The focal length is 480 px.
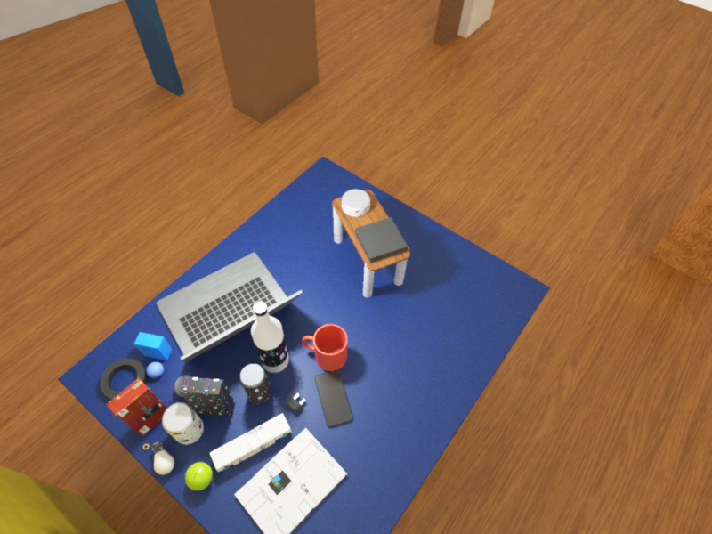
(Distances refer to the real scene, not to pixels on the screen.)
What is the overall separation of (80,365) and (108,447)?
0.680m

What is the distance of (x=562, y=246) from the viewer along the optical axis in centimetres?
242.6

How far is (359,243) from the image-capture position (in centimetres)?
138.2

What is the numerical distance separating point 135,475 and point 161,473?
2.528 feet

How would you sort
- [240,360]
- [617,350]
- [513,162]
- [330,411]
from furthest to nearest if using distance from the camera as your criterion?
[513,162] → [617,350] → [240,360] → [330,411]

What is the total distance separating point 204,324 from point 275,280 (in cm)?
24.5

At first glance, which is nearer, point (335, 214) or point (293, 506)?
point (293, 506)

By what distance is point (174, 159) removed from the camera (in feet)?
8.907

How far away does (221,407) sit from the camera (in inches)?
47.60

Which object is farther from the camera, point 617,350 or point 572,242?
point 572,242

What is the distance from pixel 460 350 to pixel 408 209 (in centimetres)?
54.1

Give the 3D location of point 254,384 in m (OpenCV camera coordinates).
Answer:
(-0.248, 0.285, 1.178)

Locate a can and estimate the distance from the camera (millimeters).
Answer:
(356, 203), 1420 millimeters

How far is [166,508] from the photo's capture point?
5.680 feet

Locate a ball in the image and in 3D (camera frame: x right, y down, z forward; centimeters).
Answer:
(155, 369), at (-53.7, 27.5, 129.4)

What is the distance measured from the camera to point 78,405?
193.2 centimetres

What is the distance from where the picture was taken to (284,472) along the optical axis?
3.879 ft

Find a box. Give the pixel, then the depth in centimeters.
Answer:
(207,396), 114.6 centimeters

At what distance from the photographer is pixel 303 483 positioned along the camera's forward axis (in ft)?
3.834

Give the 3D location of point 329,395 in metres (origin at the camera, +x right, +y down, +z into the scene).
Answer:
(-0.070, 0.345, 1.297)
